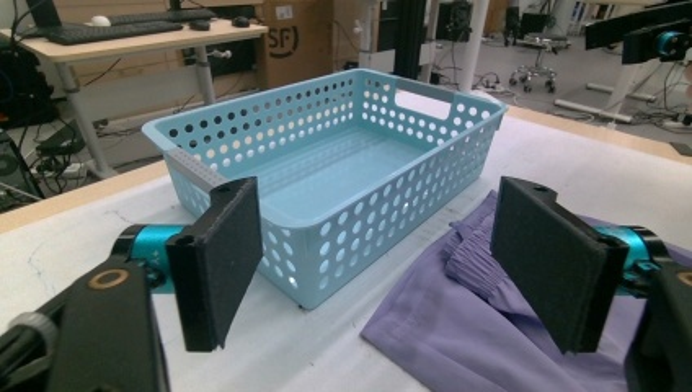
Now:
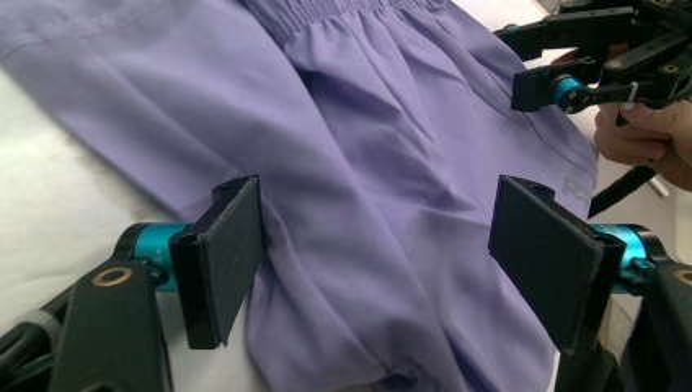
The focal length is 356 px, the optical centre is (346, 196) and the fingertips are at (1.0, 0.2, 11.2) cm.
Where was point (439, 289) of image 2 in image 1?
out of view
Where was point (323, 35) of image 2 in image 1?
[507, 289]
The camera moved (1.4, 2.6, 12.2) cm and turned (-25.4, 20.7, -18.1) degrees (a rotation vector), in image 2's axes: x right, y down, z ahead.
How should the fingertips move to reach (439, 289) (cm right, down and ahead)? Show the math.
Same point in image 1: out of view, so can't triangulate
Estimated depth ≈ 9.9 cm
Right of the camera = (x - centre x) × depth / focal length = (439 - 346) × 9.9 / 356 = 2.6 cm
Down from the camera = (y - centre y) × depth / focal length = (289 - 196) × 9.9 / 356 = 2.6 cm
From the fingertips = (right, down, depth) - fingertips = (2.6, 2.6, 9.9) - (1.0, 0.2, 11.2) = (1.6, 2.4, -1.3) cm
Would the fingertips close on that exact spot? no
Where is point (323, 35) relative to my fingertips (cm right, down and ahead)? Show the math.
Same point in image 1: (507, 289)
Lens distortion: small
Without the rotation = (507, 289) rotated by (25.4, -20.7, 18.1) degrees = (358, 150)
Disparity in y = 150 - 35 = 115 px
Pixels from centre = 150 - 196 = -46 px
Depth = (focal length × move down - pixels from centre × move ahead) / disparity = (356 × 2.6 - (-46) × 12.2) / 115 = (925.6 - (-561.2)) / 115 = 1486.8 / 115 = 12.9 cm
Right of the camera = (x - centre x) × depth / focal length = (323 - 346) × 12.9 / 356 = -0.8 cm
Down from the camera = (y - centre y) × depth / focal length = (35 - 196) × 12.9 / 356 = -5.8 cm
From the fingertips = (right, down, depth) - fingertips = (-0.8, -5.8, 12.9) - (1.0, 0.2, 11.2) = (-1.8, -6.0, 1.7) cm
Would the fingertips close on that exact spot? no
